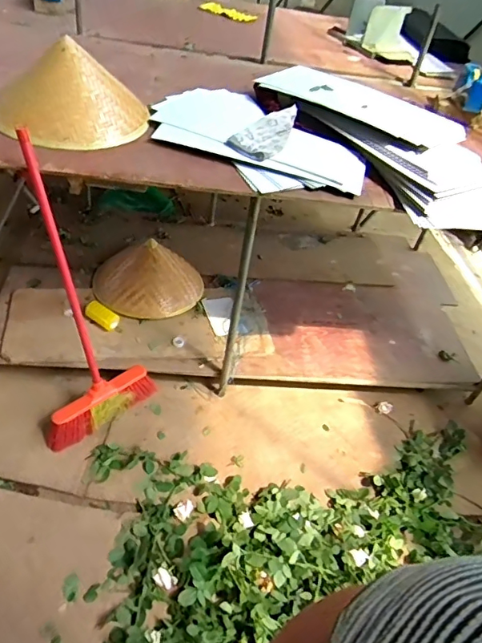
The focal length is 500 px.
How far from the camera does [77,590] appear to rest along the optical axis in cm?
126.6

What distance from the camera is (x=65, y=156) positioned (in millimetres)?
1173

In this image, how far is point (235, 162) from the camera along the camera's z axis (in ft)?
4.112

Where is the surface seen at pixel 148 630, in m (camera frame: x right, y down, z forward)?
(-0.221, 0.736, 1.202)

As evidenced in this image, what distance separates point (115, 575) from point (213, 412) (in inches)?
22.38

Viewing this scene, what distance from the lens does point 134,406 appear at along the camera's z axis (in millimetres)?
1617

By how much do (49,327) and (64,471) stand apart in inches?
18.35

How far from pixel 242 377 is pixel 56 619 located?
2.803 ft

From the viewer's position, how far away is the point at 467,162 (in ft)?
4.356

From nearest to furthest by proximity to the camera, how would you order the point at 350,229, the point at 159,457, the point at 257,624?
1. the point at 257,624
2. the point at 159,457
3. the point at 350,229

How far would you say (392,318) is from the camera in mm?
1916

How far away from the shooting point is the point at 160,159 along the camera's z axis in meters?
1.271

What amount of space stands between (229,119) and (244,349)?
2.439 ft

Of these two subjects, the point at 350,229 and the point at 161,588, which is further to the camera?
the point at 350,229

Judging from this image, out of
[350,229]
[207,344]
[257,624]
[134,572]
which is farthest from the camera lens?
[350,229]

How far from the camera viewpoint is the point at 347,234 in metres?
2.414

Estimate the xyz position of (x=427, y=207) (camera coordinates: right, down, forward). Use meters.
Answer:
(0.434, -0.266, 1.174)

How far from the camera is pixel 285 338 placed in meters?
1.855

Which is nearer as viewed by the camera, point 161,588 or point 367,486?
point 161,588

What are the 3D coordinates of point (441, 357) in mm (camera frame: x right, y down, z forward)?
(723, 128, 1816)

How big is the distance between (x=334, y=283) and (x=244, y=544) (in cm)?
110.2

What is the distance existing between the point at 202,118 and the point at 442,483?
1309 mm

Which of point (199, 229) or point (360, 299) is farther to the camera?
point (199, 229)
